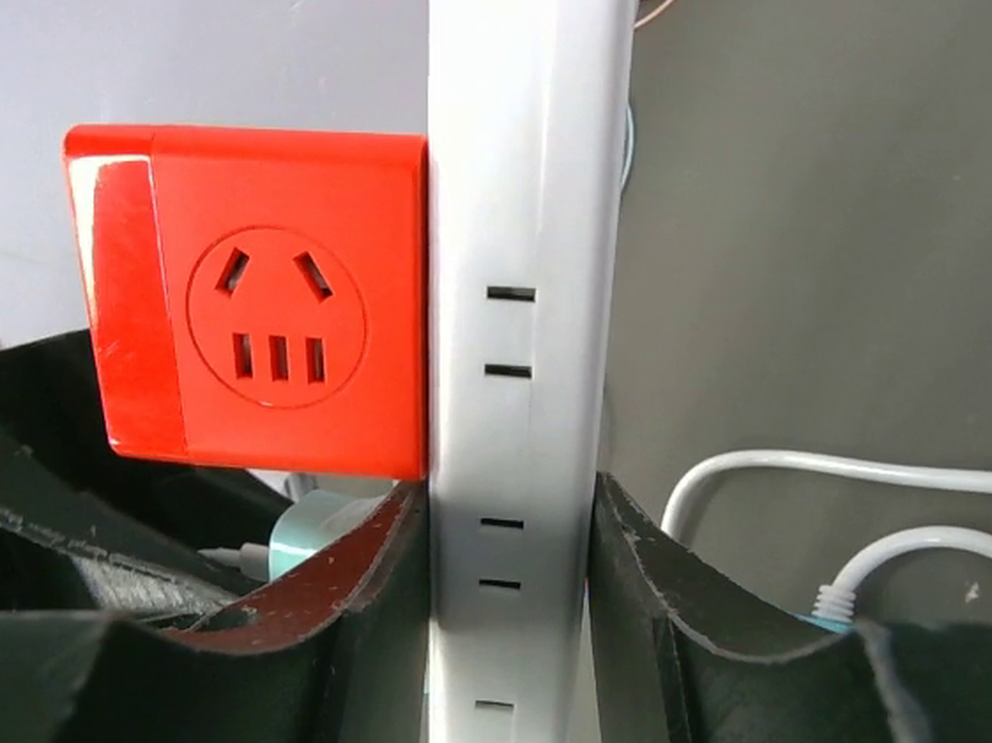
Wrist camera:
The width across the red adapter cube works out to 5.8 cm.
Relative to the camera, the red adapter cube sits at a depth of 11.4 cm.
